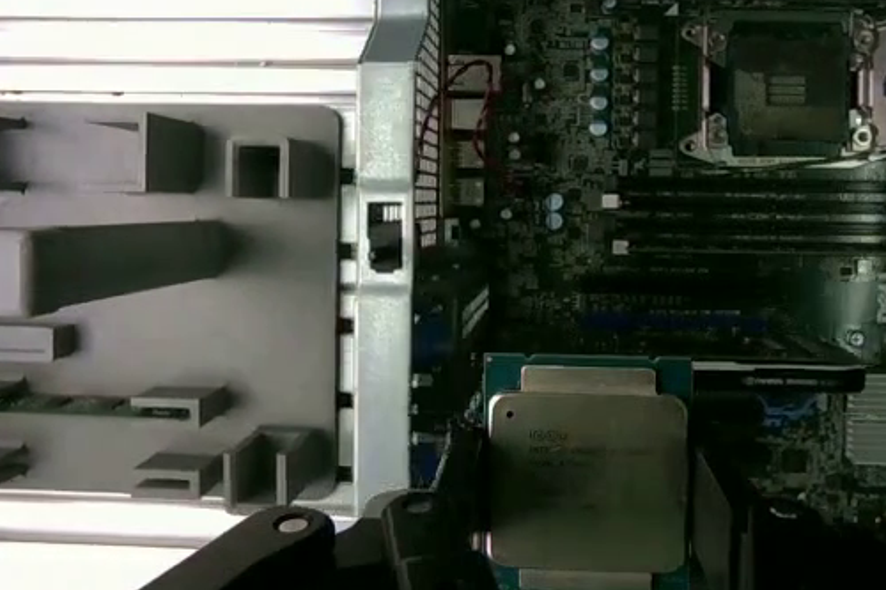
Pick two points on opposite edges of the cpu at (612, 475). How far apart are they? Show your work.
True size ≈ 4.2 cm
Edge pixels: (490, 473), (688, 477)
Apparent size = √((688 − 490)² + (477 − 473)²) = 198 px
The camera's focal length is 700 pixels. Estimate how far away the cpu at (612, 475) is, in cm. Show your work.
Depth = focal length × true size / apparent size = 700 × 4.2 / 198 = 14.8 cm
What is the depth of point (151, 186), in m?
0.334
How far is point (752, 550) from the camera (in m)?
0.105
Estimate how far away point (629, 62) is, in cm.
34.3
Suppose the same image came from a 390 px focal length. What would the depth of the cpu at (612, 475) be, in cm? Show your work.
Depth = focal length × true size / apparent size = 390 × 4.2 / 198 = 8.3 cm
